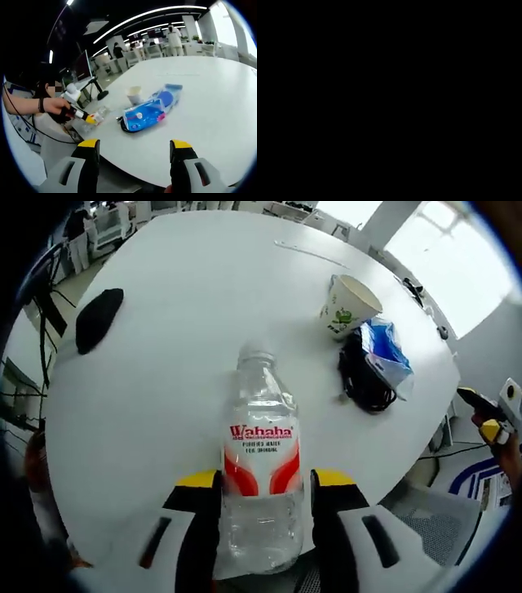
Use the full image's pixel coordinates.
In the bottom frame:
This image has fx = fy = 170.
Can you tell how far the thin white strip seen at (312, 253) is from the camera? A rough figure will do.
36cm
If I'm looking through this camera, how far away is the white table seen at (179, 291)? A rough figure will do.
18cm
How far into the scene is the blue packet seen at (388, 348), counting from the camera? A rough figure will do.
19cm
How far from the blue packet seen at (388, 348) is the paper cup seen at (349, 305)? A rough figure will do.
9cm
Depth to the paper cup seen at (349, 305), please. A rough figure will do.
17cm
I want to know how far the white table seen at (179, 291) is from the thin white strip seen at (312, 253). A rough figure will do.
41cm
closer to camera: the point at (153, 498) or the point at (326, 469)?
the point at (153, 498)
